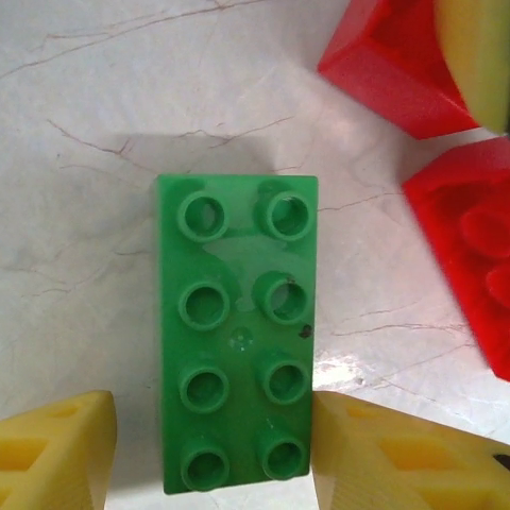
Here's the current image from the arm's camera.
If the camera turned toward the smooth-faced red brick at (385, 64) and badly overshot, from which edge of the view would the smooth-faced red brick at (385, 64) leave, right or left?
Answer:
left
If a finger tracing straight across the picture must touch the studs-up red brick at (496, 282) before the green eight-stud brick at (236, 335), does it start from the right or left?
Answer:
right
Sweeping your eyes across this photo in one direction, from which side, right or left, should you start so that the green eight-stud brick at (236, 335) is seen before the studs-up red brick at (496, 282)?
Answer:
left
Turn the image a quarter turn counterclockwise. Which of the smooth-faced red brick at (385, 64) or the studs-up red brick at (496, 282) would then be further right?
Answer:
the studs-up red brick
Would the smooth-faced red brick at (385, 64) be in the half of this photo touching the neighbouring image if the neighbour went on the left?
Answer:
no
